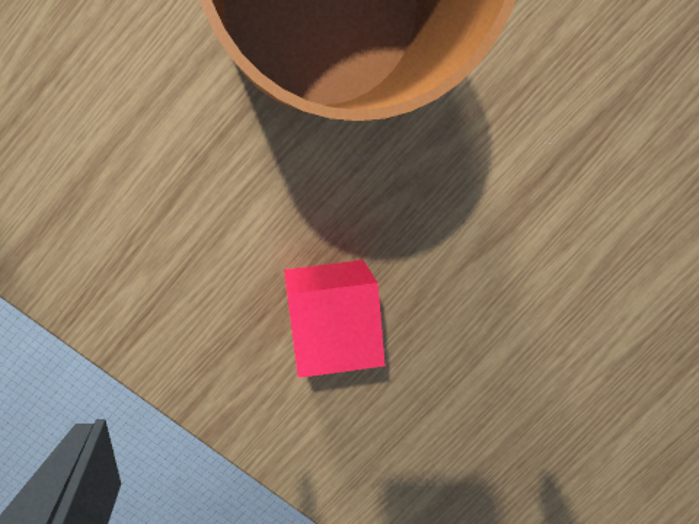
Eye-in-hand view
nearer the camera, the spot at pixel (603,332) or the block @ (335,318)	the block @ (335,318)
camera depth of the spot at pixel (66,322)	29.0 centimeters
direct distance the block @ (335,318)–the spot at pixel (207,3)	14.4 centimeters
